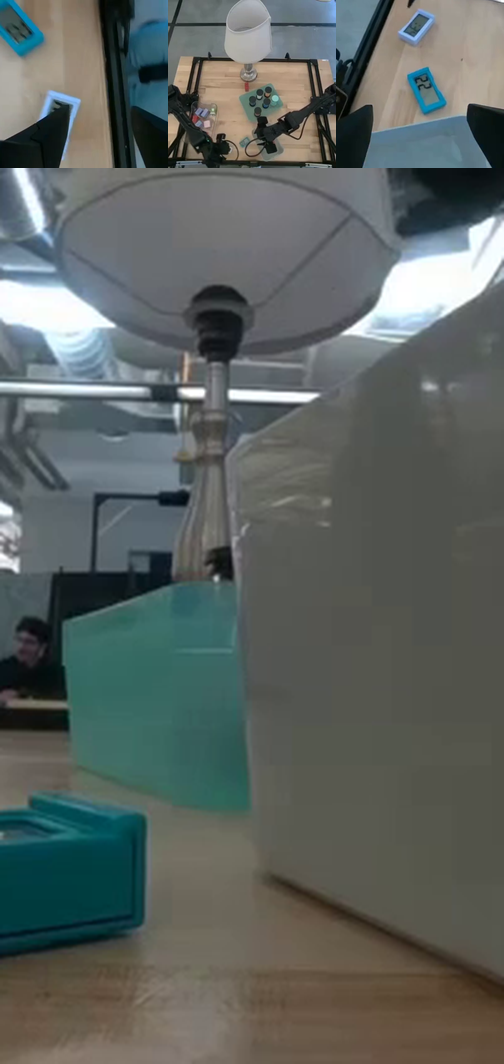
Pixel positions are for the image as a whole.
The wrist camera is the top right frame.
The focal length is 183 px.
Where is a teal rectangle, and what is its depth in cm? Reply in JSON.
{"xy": [426, 91], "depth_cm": 26.2}
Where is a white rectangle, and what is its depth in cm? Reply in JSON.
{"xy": [416, 26], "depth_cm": 30.9}
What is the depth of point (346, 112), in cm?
27.4
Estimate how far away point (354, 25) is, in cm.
136.3
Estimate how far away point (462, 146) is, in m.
0.234
